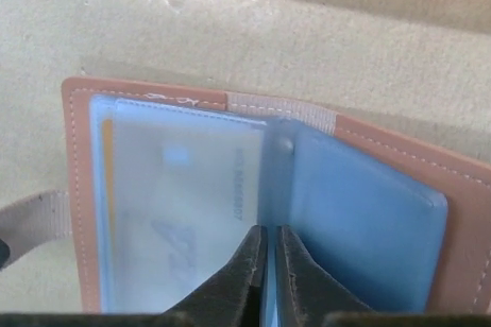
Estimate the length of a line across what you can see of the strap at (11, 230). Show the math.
Actual size ≈ 1.8 cm
Edges: (2, 208), (22, 255)
Apparent size = √((22 - 2)² + (255 - 208)²) = 51 px
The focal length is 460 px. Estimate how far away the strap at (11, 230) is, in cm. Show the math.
Depth = focal length × actual size / apparent size = 460 × 1.8 / 51 = 16.2 cm
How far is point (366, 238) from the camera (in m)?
0.132
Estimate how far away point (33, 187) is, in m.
0.194
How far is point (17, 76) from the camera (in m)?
0.179
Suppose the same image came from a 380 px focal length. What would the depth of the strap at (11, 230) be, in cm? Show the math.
Depth = focal length × actual size / apparent size = 380 × 1.8 / 51 = 13.4 cm
